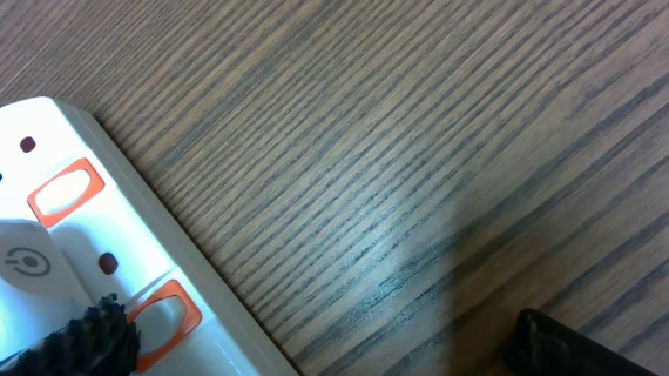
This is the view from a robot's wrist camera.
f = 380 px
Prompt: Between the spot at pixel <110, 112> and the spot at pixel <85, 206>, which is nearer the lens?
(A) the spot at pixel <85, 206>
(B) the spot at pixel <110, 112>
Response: A

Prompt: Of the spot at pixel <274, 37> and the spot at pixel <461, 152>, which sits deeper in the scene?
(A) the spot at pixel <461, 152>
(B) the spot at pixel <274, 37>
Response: B

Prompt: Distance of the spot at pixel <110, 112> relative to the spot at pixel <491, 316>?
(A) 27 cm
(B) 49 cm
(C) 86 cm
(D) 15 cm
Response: D

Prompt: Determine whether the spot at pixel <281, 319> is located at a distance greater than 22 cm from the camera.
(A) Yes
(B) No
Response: B

